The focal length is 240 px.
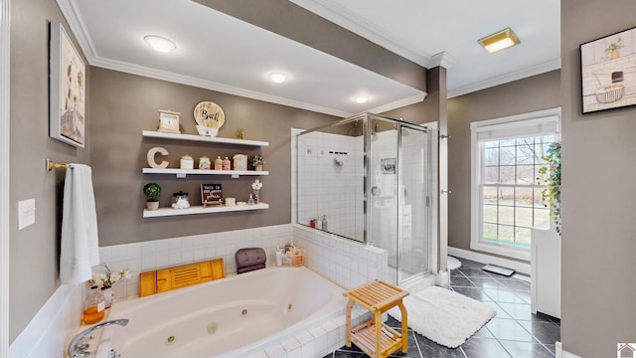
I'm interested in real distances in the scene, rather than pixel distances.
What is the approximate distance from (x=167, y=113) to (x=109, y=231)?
3.75 ft

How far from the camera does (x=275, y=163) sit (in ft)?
9.82

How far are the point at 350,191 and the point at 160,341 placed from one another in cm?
233

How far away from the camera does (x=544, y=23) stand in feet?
7.07

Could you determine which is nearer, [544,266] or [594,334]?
[594,334]

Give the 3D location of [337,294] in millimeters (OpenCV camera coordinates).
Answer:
(176, 1052, 2182)

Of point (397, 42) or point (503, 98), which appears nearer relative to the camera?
point (397, 42)

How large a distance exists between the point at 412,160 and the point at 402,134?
1.20ft

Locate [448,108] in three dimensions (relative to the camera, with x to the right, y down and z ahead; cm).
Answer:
(210, -113, 386)

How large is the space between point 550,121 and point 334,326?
3.48 metres

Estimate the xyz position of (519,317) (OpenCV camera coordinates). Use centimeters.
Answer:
(182, 126, 217)

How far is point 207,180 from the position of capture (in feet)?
8.30

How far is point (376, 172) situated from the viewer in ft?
8.54

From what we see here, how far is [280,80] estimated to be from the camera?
244 centimetres

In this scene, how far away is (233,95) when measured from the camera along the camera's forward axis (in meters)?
2.68

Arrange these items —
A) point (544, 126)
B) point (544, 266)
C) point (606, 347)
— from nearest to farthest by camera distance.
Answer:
1. point (606, 347)
2. point (544, 266)
3. point (544, 126)

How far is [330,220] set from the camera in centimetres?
316

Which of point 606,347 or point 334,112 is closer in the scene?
point 606,347

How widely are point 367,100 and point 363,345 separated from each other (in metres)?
2.67

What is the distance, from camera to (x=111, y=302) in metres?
1.95

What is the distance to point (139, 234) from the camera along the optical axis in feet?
7.25

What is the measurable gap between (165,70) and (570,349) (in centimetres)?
372

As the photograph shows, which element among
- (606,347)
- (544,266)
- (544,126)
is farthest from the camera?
(544,126)
